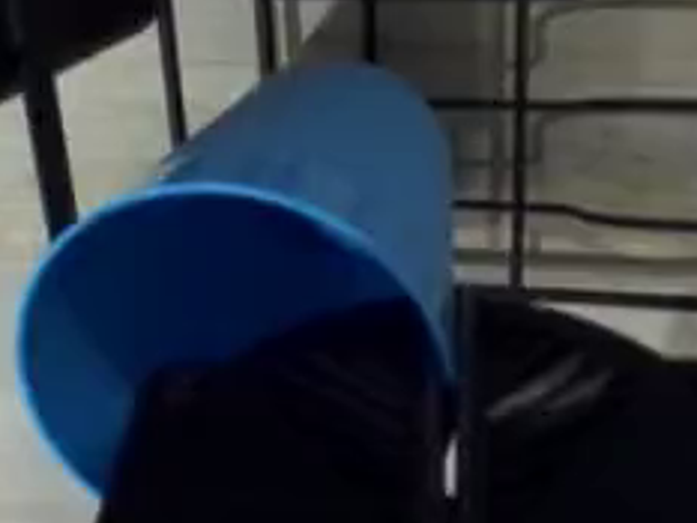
- In this image, which is closer: the spot at x=689, y=7 or the spot at x=55, y=112?
= spot at x=55, y=112
- how far away is the spot at x=527, y=189 from the camera in this shot
Measure in inches. Number only.
= 11.6
- How far is the spot at x=536, y=1 from me, looking through this camera? Measure in inches. Number only.
= 10.7
- Depth estimate for the spot at x=112, y=127, please. Measure in inches. Number only.
= 12.4
- I'd like to know the distance between the spot at x=55, y=112 and the spot at x=536, y=1. Measure in inches. Number only.
= 4.9
- Give me the depth of the spot at x=498, y=153. Measure in inches. Number only.
= 11.4
- What's the 3D distance the spot at x=112, y=127 to the spot at x=285, y=10? Measure in inches. Number only.
= 2.5
